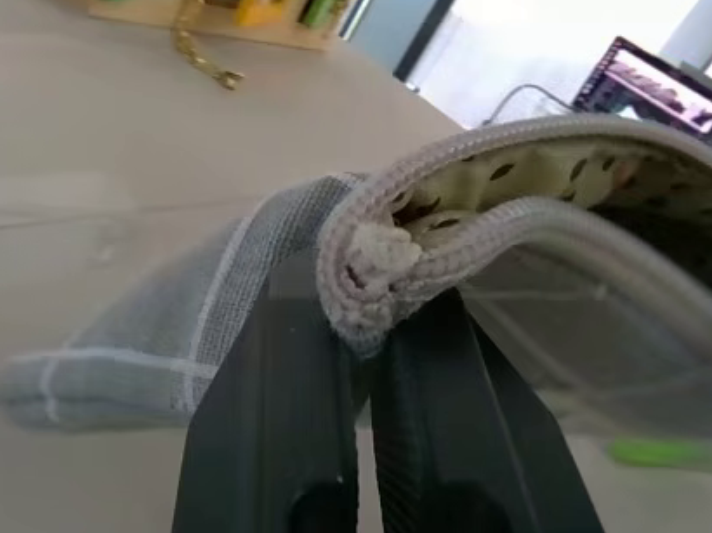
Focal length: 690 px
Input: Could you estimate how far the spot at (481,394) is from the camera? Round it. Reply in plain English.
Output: Approximately 7 centimeters.
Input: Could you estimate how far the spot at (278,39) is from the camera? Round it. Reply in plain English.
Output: Approximately 62 centimeters.
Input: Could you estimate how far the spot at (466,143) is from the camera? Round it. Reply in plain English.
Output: Approximately 8 centimeters.
